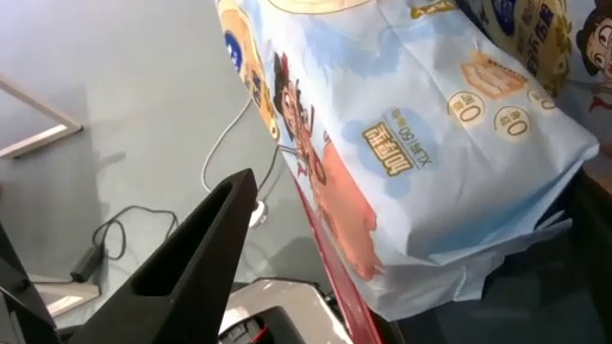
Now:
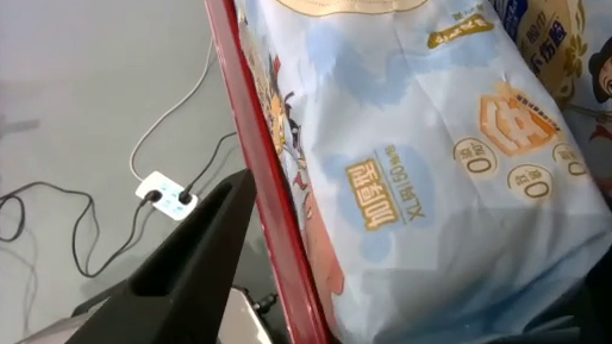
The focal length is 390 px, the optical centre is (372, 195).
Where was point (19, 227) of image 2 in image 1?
[122, 247]
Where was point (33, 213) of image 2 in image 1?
[131, 233]
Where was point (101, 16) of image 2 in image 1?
[160, 50]
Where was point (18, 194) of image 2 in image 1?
[117, 218]
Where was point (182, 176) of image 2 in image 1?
hidden
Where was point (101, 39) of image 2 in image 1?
[163, 71]
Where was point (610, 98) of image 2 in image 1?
[599, 70]
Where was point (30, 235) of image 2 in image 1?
[131, 252]
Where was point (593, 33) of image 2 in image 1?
[575, 12]
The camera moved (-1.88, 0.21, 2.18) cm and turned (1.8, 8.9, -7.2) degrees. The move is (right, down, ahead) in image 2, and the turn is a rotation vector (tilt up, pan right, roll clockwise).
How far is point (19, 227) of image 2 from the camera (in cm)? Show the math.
Match in image 1: (122, 247)
Lens distortion: small
Corrected for the turn = (122, 247) rotated by (-1.8, -8.9, 7.2) degrees = (19, 227)
Disparity in x = 19 - 19 = 0 px, too small to triangulate
Depth by eye ~ 116.0 cm
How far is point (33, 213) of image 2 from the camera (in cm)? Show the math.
Match in image 1: (131, 233)
Lens distortion: small
Corrected for the turn = (131, 233) rotated by (-1.8, -8.9, 7.2) degrees = (33, 212)
Disparity in y = 212 - 213 = -1 px, too small to triangulate
Depth by eye ~ 117.4 cm
